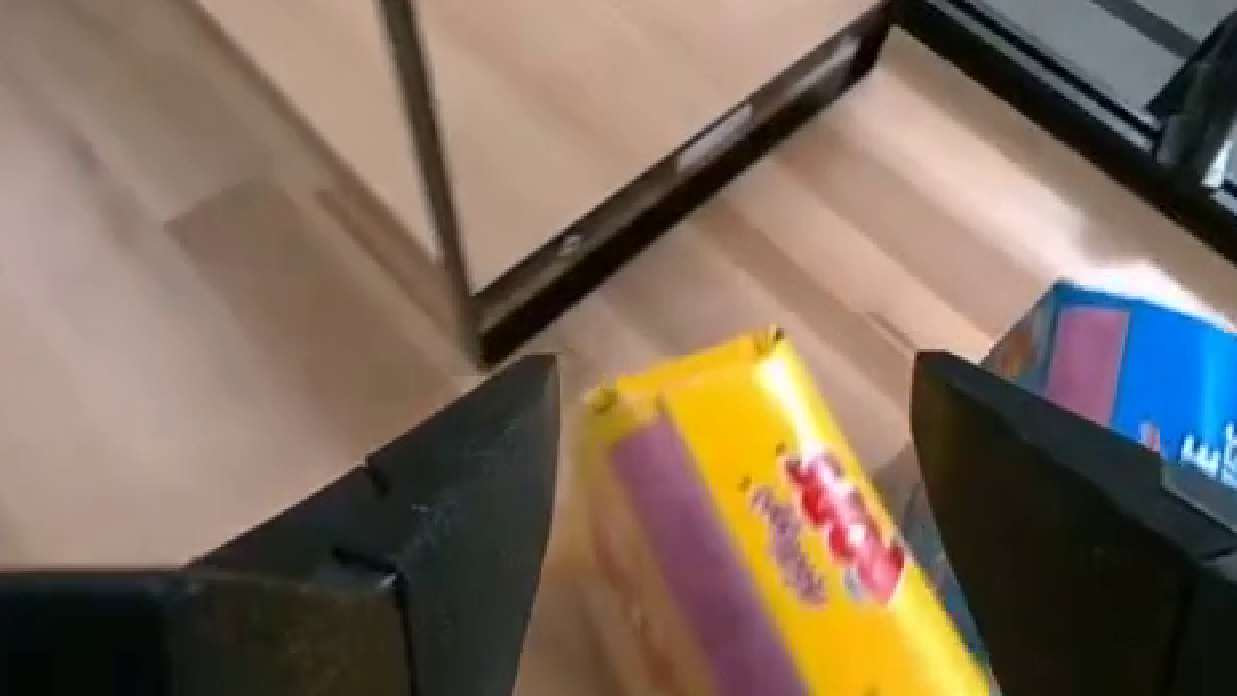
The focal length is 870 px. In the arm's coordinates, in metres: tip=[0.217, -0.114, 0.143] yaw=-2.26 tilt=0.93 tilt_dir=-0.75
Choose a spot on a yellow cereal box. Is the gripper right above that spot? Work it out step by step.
Yellow cereal box: at (769, 612)
Where the gripper would land: (721, 446)
Offset right in the image: about 0.006 m
Offset up in the image: about -0.022 m
Image right, in the arm's axes = (cos(yaw), sin(yaw)) = (cos(-2.26), sin(-2.26)) = (-0.636, -0.772)
Image up, in the arm's axes = (-sin(yaw), cos(yaw)) = (0.772, -0.636)
Move = offset right * image right + offset up * image up = 0.006 * (-0.636, -0.772) + (-0.022) * (0.772, -0.636) = (-0.021, 0.009) m
New position = tip + move = (0.217, -0.114) + (-0.021, 0.009) = (0.196, -0.105) m
Length of the move = sqrt((-0.021)^2 + 0.009^2) = 0.023 m
Lined up (within 0.02 m)? 0.023 >= 0.02, so no
